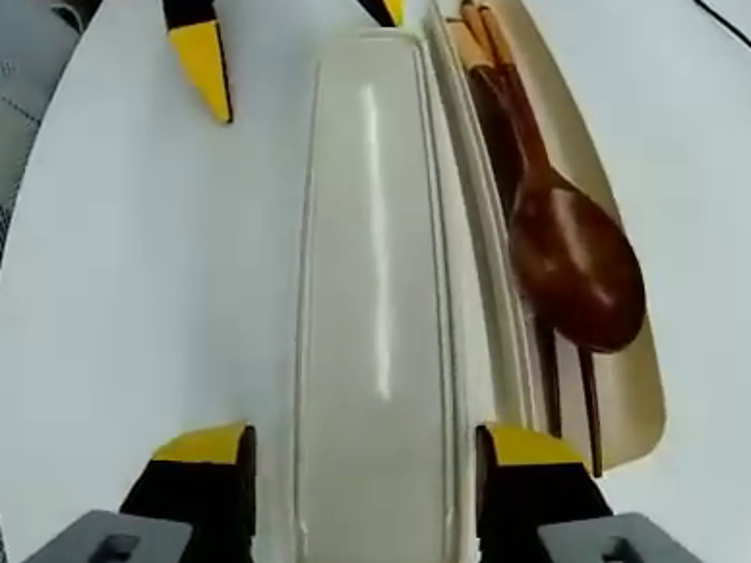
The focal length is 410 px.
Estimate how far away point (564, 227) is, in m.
0.107
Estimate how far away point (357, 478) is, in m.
0.116
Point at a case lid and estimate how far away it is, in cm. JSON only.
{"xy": [374, 318], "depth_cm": 13.8}
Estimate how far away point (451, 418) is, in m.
0.123
